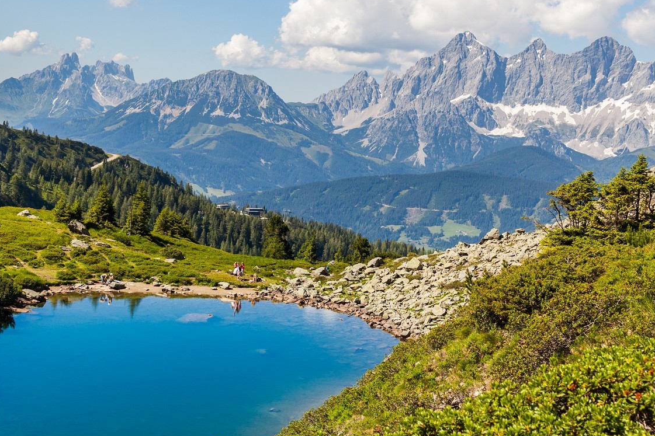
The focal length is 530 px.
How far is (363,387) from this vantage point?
30647 mm

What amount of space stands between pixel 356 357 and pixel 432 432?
36533 mm

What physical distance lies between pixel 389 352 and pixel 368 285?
2507cm

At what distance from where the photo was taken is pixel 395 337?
56.9 meters

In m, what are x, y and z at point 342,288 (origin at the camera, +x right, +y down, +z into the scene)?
(1.63, 10.24, 78.22)

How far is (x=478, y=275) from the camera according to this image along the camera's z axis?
192 ft

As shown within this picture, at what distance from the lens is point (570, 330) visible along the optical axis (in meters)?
24.4

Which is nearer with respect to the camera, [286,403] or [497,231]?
[286,403]

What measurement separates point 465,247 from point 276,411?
47.5 meters

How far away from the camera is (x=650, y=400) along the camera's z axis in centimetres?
1238

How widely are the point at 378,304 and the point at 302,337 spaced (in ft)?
47.8

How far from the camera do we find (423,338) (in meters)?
32.8

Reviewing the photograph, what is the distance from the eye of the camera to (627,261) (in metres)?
30.9

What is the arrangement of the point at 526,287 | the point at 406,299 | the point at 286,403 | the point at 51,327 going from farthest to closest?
the point at 406,299 > the point at 51,327 > the point at 286,403 > the point at 526,287

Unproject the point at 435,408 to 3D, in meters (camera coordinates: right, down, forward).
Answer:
(4.34, 7.97, 23.18)

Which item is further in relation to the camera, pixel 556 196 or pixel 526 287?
pixel 556 196

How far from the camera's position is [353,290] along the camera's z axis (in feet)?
249

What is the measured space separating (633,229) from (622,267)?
22.7m

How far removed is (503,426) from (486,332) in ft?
54.2

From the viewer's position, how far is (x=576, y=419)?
12568 millimetres

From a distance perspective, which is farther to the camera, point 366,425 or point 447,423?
point 366,425

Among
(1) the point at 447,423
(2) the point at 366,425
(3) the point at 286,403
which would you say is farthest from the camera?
(3) the point at 286,403

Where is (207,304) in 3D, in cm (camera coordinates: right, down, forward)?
(-1636, 1158, 6915)
